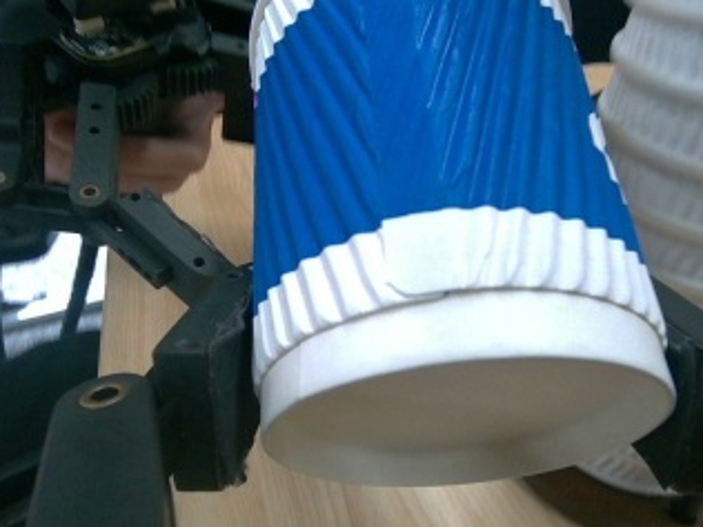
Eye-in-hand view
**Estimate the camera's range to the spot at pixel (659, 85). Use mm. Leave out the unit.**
101

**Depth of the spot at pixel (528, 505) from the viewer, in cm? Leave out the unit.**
17.4

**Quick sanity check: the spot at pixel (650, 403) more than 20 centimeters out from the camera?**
no

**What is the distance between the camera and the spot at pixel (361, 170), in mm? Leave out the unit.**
63

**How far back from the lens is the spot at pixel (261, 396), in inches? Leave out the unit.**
2.7

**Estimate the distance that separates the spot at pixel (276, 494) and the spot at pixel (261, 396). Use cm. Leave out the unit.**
13.5

